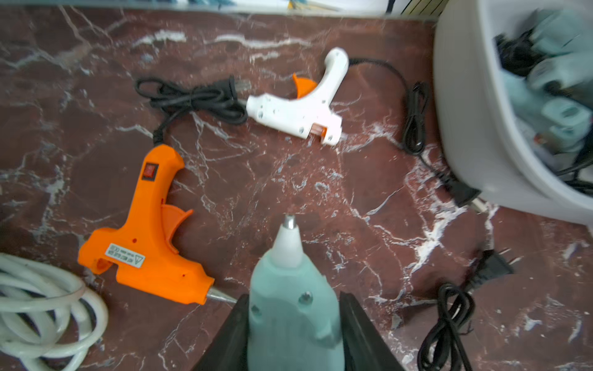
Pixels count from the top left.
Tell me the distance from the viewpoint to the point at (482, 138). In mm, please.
199 mm.
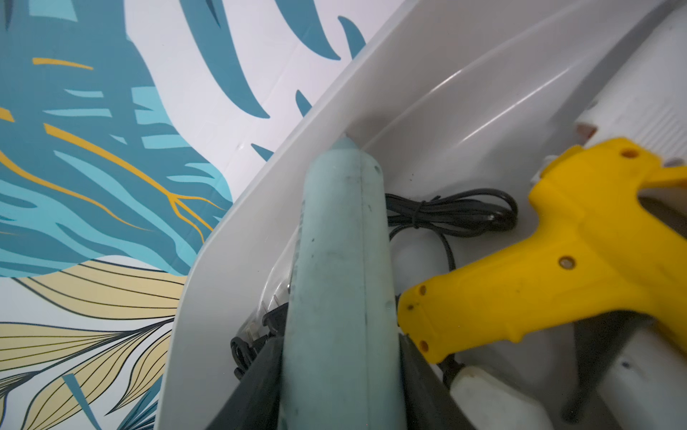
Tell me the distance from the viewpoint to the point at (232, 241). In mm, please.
213 mm.
